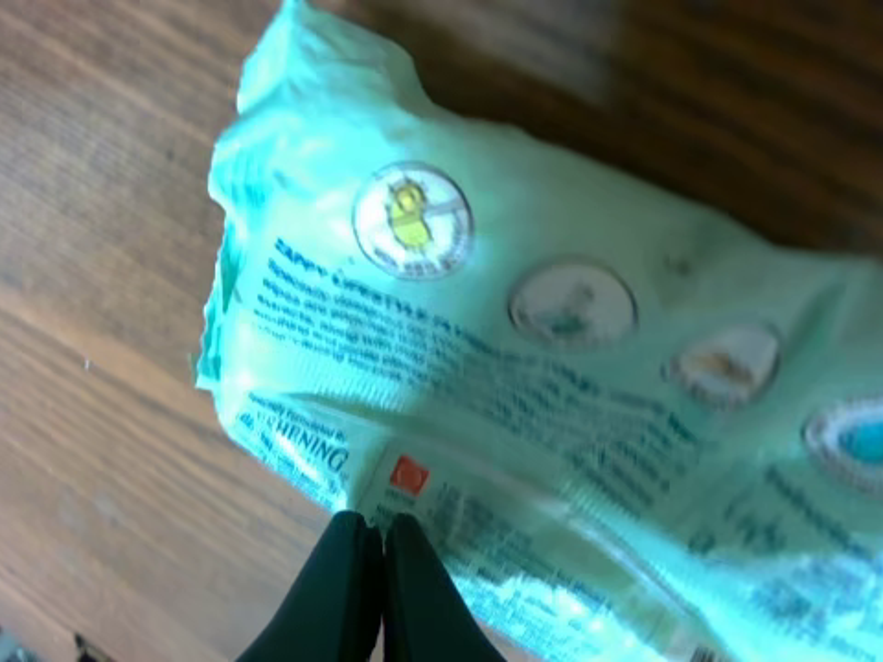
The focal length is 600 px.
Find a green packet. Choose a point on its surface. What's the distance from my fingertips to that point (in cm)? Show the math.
Where the fingertips would meet: at (370, 543), depth ≈ 9.5 cm
Green packet: at (519, 357), depth ≈ 7.3 cm
Forward = object depth − fingertip depth = 7.3 − 9.5 = -2.2 cm
Right of the fingertips ≈ 1.8 cm
Down from the fingertips ≈ -3.1 cm
Straight-line distance = √(forward² + right² + down²) = √((-2.2)² + 1.8² + (-3.1)²) = 4.2 cm
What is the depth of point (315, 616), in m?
0.062
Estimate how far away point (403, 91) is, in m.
0.075
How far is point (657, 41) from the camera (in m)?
0.073
